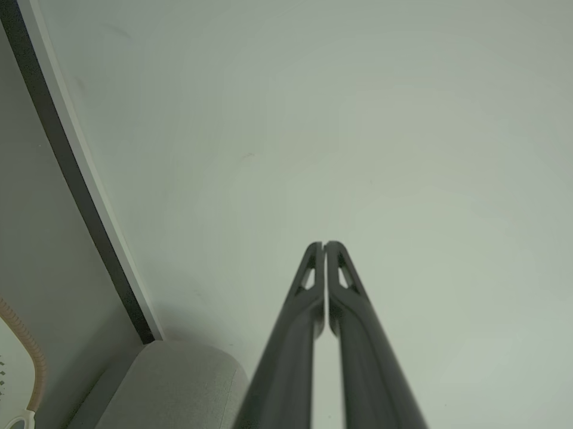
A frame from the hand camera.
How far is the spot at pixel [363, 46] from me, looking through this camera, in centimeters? 46.3 cm
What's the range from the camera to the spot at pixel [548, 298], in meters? 0.656 m
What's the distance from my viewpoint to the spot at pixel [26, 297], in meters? 0.544 m
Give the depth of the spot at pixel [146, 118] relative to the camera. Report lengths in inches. 22.0 in
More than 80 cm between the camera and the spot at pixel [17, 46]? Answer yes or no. No
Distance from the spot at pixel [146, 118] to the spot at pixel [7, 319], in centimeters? 36.8 cm
